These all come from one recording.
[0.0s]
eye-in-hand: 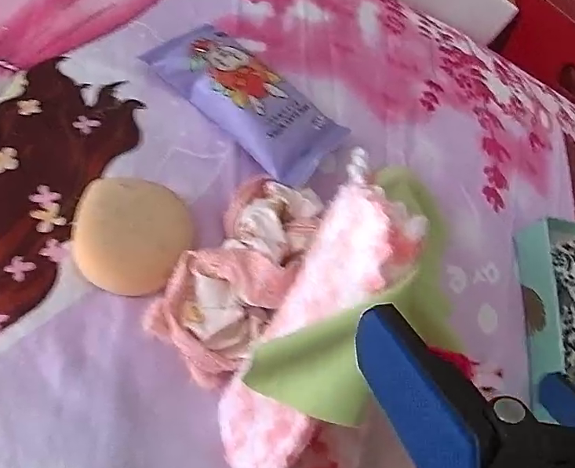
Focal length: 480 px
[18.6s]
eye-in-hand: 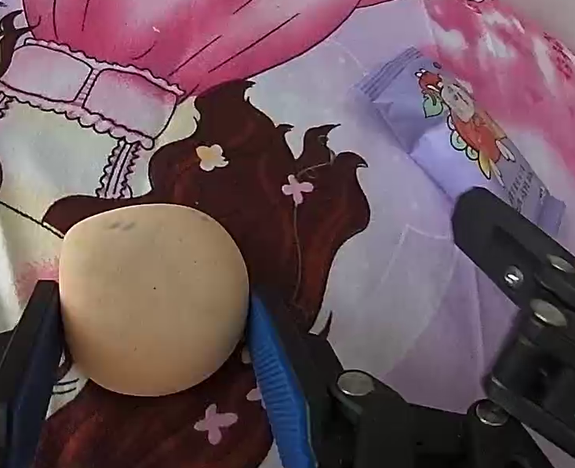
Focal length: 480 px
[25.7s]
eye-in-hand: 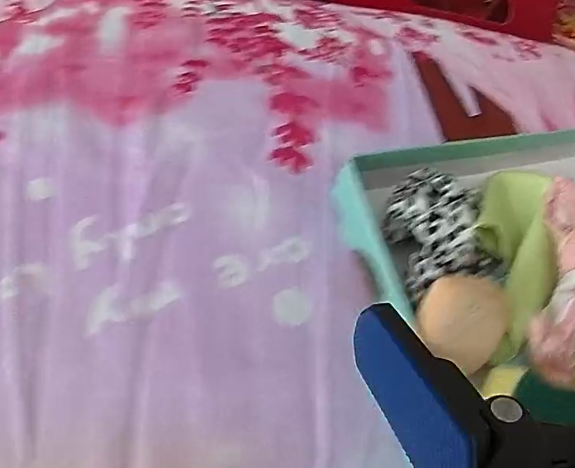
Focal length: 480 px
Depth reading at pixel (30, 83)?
~243 mm
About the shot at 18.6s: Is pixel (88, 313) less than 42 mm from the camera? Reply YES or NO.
NO
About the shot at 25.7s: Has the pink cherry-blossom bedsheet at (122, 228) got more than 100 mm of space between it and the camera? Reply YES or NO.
YES
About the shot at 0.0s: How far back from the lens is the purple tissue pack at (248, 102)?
~223 mm
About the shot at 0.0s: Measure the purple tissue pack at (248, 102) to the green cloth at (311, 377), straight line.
~131 mm
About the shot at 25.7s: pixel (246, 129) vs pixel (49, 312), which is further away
pixel (246, 129)
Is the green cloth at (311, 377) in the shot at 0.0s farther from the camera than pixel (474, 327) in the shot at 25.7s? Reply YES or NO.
NO
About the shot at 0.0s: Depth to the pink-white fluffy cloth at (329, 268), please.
~163 mm
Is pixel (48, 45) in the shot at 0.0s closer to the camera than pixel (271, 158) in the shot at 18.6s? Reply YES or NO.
NO
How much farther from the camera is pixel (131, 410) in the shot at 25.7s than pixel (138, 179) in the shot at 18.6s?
41 mm
